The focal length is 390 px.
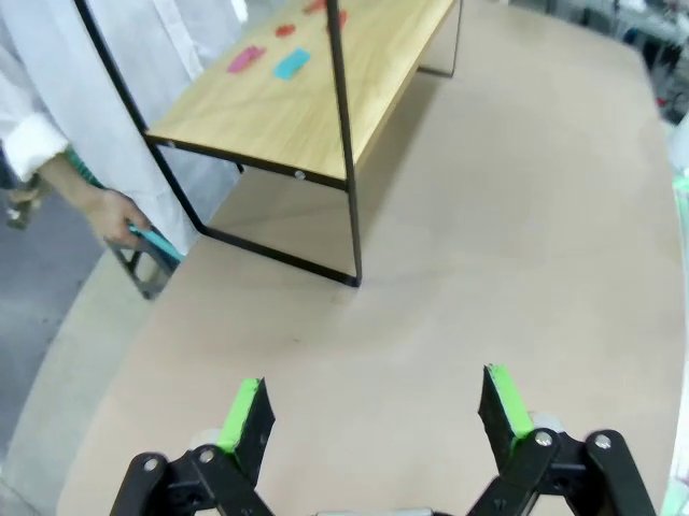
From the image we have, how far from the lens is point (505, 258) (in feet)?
1.317

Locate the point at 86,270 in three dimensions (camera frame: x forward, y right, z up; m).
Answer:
(1.496, -1.185, -0.027)

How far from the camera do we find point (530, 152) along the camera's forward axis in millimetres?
478

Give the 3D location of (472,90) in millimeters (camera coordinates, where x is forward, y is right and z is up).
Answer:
(547, 192, 270)

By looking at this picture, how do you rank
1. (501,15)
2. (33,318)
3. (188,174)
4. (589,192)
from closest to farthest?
(589,192) → (188,174) → (501,15) → (33,318)

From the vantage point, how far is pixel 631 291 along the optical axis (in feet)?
1.210

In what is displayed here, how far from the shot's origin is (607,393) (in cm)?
31.9

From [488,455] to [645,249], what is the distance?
0.325 m

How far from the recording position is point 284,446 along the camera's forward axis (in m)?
0.323

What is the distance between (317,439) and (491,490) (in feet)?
0.916

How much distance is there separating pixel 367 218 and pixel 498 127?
0.810ft

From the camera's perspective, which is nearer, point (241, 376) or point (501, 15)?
point (241, 376)

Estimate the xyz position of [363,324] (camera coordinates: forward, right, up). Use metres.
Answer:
(0.377, 0.014, -0.058)

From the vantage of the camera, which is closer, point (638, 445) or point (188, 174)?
point (638, 445)

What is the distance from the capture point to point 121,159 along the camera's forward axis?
49.3 cm

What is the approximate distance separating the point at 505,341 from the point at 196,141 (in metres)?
0.334

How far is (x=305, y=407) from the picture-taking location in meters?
0.340

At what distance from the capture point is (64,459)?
111.2 centimetres

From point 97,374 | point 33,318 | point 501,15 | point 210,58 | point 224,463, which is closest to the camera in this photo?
point 224,463

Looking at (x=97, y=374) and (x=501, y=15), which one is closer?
(x=501, y=15)

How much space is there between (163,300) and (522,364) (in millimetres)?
384

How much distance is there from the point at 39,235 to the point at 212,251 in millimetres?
1904

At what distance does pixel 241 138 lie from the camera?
28.6 centimetres
